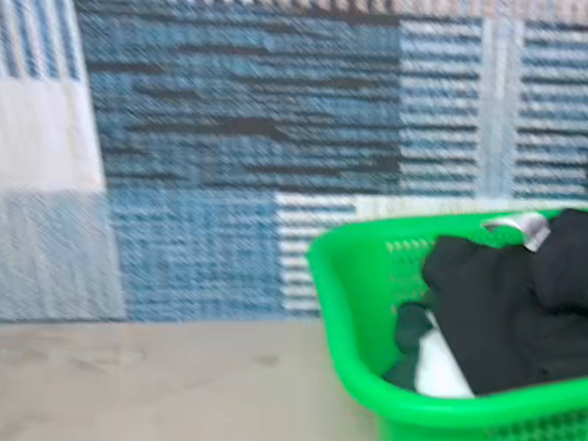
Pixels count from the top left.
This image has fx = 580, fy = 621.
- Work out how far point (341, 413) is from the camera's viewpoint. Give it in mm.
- 414 mm
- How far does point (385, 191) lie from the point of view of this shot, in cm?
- 54 cm
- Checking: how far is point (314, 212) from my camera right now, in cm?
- 56 cm
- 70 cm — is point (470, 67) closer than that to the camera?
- yes
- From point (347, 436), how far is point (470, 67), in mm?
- 308 mm
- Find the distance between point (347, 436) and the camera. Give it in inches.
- 15 in
